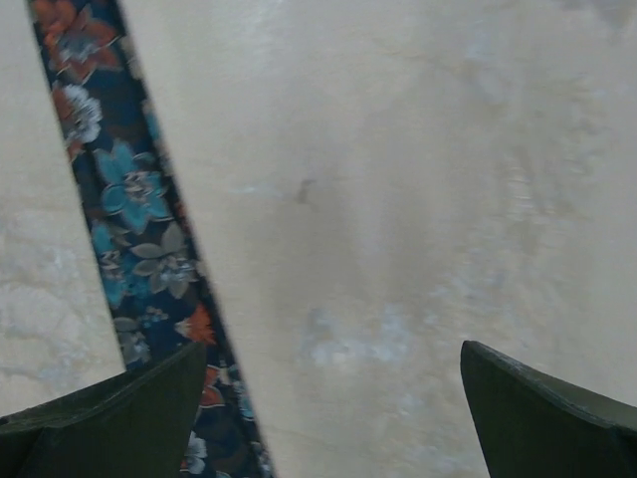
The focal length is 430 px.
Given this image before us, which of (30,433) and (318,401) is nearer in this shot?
(30,433)

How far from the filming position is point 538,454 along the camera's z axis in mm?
86

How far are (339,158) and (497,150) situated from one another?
0.083m

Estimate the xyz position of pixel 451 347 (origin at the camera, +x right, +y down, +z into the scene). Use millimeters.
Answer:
(71, 58, 227)

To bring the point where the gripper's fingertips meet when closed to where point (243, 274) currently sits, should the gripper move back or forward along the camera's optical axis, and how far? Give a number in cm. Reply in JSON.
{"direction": "forward", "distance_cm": 7.4}

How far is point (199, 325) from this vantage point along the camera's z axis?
0.213 meters

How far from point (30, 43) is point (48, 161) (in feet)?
0.180

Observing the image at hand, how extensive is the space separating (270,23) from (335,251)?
11.6cm

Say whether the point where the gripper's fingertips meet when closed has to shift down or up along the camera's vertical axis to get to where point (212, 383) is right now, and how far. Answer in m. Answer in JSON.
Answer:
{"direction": "down", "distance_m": 0.033}

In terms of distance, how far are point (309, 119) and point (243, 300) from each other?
96mm

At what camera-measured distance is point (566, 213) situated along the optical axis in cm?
22.5

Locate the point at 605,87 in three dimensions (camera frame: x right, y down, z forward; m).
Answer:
(0.153, -0.081, 0.222)

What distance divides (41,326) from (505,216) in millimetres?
241

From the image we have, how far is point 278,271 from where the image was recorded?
8.66 inches

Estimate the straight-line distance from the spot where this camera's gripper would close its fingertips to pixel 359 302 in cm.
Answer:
7.9

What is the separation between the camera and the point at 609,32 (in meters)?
0.221

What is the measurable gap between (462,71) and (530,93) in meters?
0.039

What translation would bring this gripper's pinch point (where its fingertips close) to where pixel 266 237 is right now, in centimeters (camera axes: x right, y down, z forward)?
(-3.1, -3.9, 7.3)

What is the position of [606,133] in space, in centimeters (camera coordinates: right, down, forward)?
(15.5, -5.6, 22.4)

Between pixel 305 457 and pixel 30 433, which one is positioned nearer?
pixel 30 433

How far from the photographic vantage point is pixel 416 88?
21.7 cm

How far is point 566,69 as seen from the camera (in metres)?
0.221

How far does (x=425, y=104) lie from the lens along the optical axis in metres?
0.218

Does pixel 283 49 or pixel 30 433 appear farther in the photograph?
pixel 283 49

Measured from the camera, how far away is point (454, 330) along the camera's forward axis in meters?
0.226
